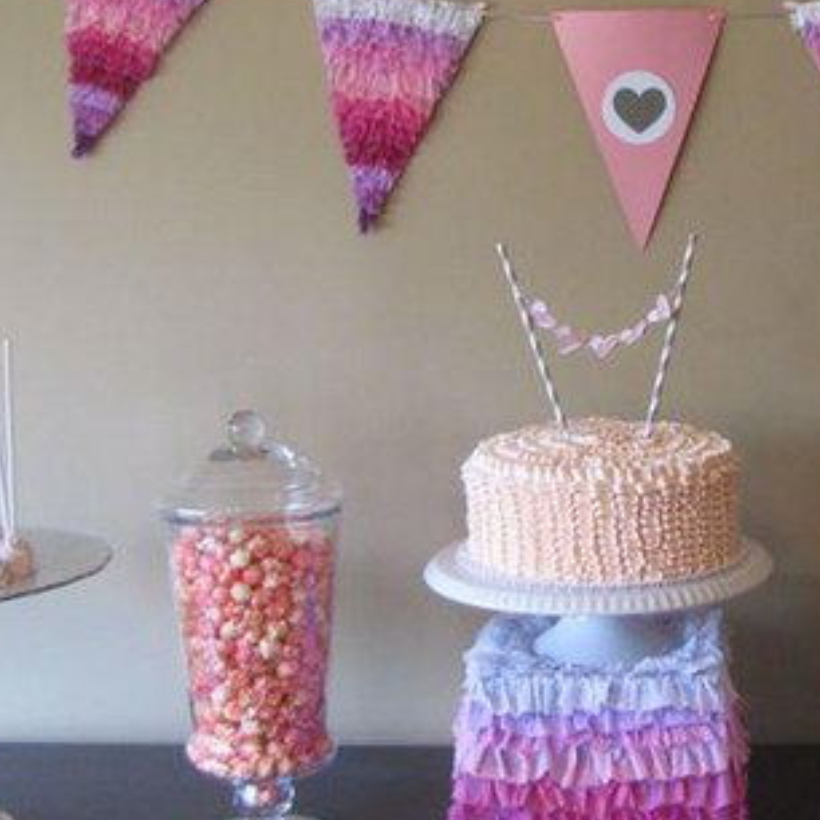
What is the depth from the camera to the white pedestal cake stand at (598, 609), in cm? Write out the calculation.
Edges: (422, 579), (771, 574)
True span parallel to the image plane ≈ 29.3 cm
Span in the image = √((771 - 422)² + (579 - 574)²) = 349 px
Focal length ≈ 1650 px
Depth = focal length × true span / span in the image = 1650 × 29.3 / 349 = 138.5 cm
